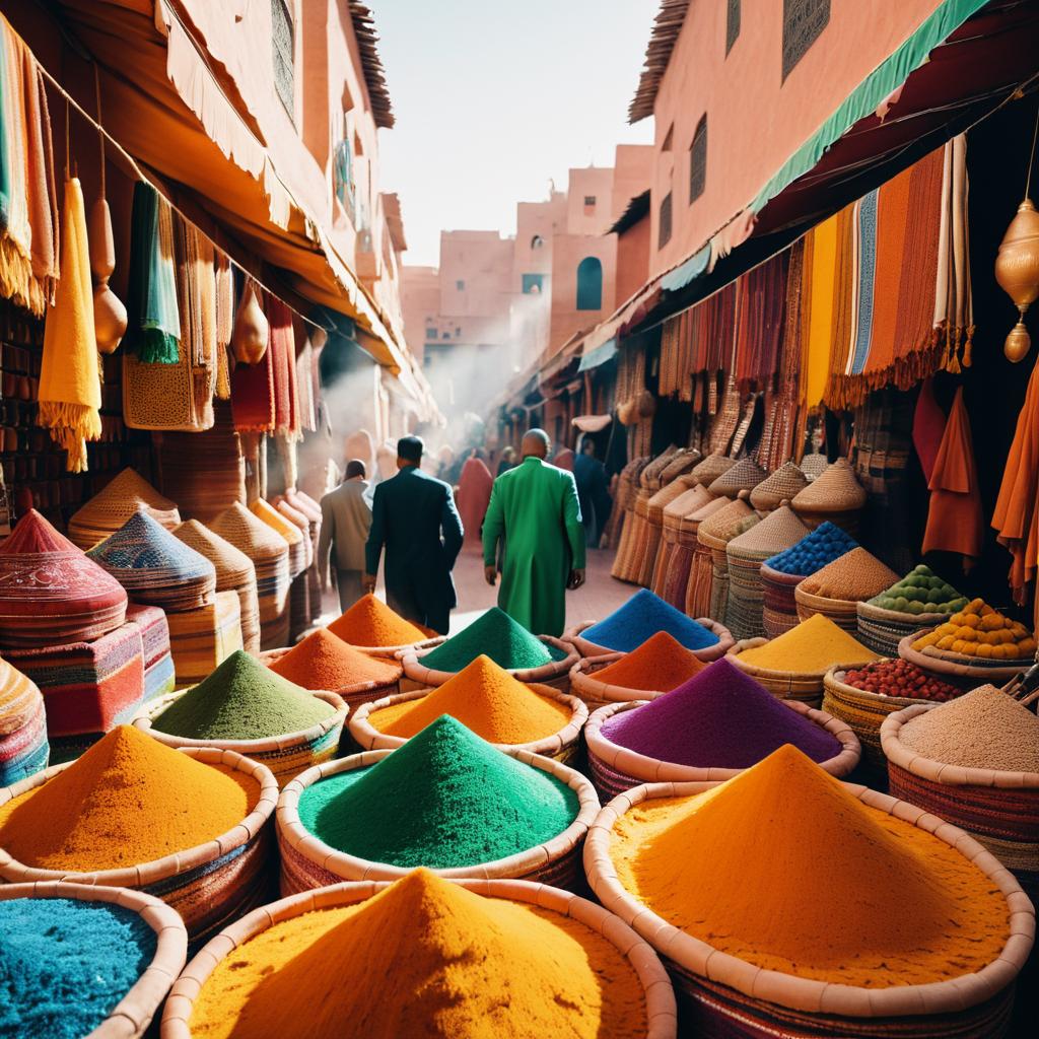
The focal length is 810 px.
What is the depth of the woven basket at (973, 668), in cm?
206.6
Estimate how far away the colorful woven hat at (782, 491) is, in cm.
434.0
